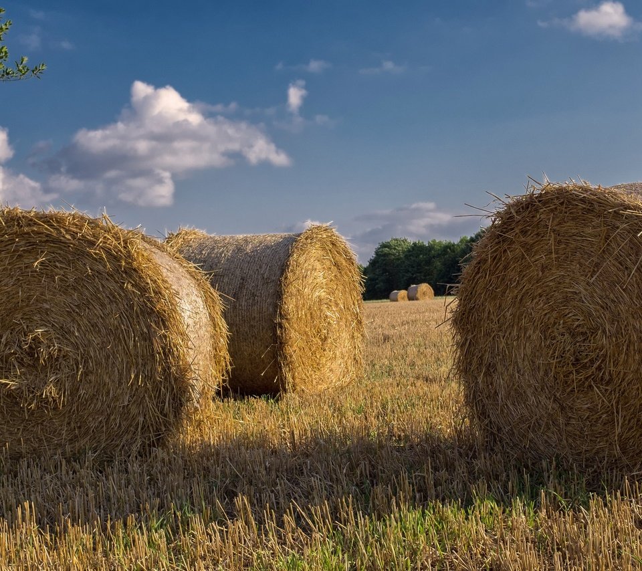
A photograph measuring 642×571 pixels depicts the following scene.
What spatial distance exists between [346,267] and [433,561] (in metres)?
6.34

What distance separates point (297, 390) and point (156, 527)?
433 centimetres

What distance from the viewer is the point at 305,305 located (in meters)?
8.65

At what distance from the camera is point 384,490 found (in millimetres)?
4531

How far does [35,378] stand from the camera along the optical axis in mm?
6180

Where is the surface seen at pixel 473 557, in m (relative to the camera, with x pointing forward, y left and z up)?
(3.66, -0.84, -1.50)

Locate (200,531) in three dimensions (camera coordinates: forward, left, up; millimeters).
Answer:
(4059, 736, -1507)

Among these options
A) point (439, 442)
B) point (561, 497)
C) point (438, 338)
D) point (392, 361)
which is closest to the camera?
point (561, 497)

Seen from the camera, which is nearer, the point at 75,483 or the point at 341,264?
the point at 75,483

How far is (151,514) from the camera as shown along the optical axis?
4.39 meters

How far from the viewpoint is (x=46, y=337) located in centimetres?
617

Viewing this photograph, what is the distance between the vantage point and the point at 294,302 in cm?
835

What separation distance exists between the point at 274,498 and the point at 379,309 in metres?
21.4

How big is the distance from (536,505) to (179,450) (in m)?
3.10

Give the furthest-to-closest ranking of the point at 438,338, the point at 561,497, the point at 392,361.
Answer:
the point at 438,338 → the point at 392,361 → the point at 561,497

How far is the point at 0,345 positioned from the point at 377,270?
51.7 m

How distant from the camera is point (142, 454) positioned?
6.11 metres

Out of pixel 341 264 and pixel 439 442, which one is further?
pixel 341 264

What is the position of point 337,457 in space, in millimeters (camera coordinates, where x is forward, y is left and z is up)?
(5168, -128, -1340)

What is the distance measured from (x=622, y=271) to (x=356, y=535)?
2.65 meters

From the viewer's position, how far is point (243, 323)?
816 cm

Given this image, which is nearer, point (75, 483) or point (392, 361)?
point (75, 483)

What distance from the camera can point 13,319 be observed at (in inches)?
246
